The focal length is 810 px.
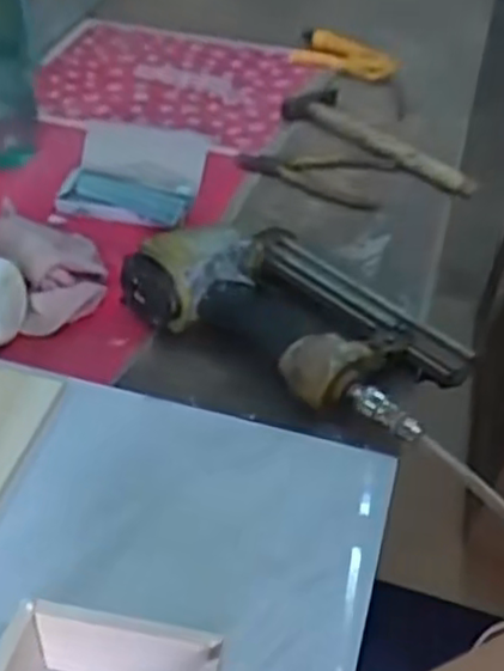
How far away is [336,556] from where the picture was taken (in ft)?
1.557

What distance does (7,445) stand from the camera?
0.536 meters

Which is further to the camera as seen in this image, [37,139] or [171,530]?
[37,139]

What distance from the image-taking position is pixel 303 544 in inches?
18.97

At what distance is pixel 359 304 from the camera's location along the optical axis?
0.654 meters

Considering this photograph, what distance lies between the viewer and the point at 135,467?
0.517 metres

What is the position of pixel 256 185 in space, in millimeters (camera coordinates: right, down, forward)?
(3, -148, 849)

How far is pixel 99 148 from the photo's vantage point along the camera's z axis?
0.833 m

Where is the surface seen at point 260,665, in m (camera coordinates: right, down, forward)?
(0.005, 0.178, 0.418)

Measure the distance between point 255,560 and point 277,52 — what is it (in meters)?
0.747

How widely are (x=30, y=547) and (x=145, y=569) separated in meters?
0.071

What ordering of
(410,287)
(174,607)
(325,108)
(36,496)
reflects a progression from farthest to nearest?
(325,108) → (410,287) → (36,496) → (174,607)

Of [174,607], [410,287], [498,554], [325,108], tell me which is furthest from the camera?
[325,108]

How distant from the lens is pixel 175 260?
62.1cm

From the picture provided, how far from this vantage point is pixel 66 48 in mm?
1061

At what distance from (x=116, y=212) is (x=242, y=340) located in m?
0.237

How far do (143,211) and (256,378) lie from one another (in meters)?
0.250

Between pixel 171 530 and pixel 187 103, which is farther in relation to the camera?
pixel 187 103

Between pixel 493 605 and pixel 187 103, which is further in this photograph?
pixel 187 103

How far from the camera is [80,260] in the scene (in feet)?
2.223

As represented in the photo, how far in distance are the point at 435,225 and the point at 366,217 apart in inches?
2.55

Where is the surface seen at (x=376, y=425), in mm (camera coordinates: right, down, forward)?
(83, 61, 548)

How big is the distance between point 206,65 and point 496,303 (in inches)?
18.22
